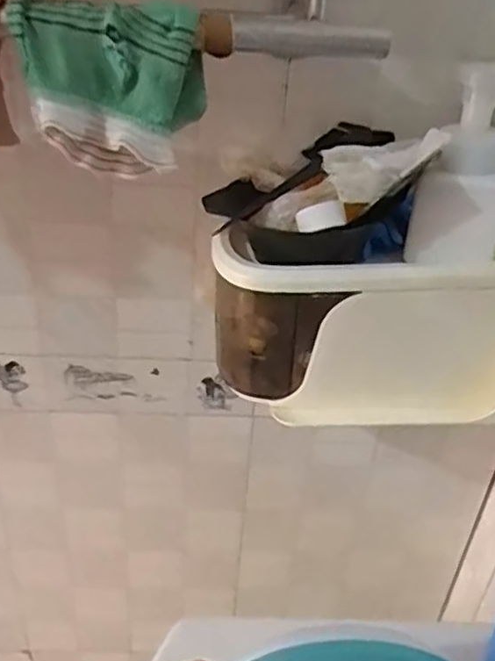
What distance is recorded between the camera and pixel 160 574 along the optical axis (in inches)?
32.47

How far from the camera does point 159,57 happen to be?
0.387 metres

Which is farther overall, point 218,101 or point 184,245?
point 184,245

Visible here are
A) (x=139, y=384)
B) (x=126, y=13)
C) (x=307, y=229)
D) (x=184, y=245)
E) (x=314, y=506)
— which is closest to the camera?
(x=126, y=13)

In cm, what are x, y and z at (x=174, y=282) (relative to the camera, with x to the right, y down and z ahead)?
(-7.2, -4.7, 62.2)

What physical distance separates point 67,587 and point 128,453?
0.867ft

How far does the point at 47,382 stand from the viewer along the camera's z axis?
67.3cm

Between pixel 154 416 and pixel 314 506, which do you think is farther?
pixel 314 506

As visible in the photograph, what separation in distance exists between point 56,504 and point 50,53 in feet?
1.791

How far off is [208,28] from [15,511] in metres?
0.613

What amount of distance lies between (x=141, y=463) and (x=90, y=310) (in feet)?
0.681

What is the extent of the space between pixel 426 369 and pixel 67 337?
359 millimetres

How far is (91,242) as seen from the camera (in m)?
0.595

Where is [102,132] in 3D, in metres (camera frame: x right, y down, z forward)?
(-0.095, -0.128, 0.418)

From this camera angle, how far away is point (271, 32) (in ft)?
1.318

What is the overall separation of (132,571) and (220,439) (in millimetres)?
248

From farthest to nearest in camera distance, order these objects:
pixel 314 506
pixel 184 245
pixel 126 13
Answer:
1. pixel 314 506
2. pixel 184 245
3. pixel 126 13

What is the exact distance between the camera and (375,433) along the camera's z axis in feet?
2.389

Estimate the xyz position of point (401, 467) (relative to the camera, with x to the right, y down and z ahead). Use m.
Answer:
(0.188, 0.168, 0.768)

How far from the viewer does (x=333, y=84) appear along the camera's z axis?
0.533 meters

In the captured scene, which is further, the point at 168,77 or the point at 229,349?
the point at 229,349

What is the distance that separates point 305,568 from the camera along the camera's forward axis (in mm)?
850

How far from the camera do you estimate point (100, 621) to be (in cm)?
86.4
